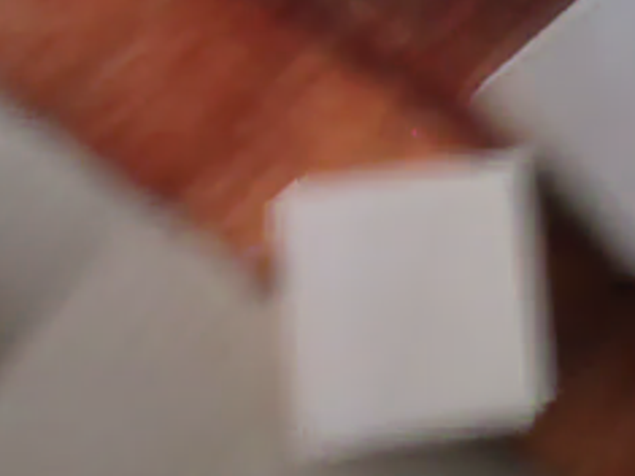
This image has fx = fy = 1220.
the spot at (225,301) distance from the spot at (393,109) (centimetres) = 7.1
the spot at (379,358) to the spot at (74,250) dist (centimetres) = 10.5
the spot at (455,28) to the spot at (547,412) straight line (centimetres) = 11.0
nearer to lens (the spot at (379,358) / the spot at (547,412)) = spot at (379,358)
